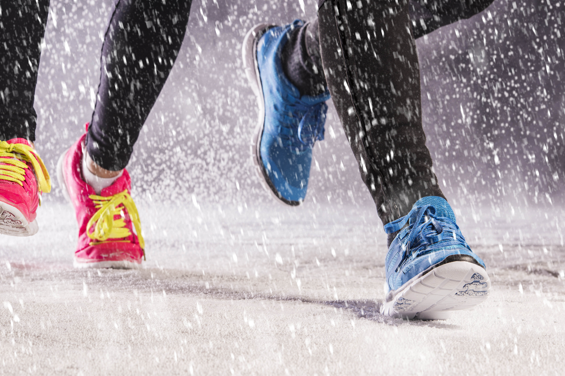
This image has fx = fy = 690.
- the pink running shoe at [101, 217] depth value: 0.91 m
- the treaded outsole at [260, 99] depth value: 1.03 m
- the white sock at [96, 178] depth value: 0.93 m
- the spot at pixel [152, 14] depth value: 0.89 m
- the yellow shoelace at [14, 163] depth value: 0.81 m
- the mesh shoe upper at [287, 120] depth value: 0.98 m
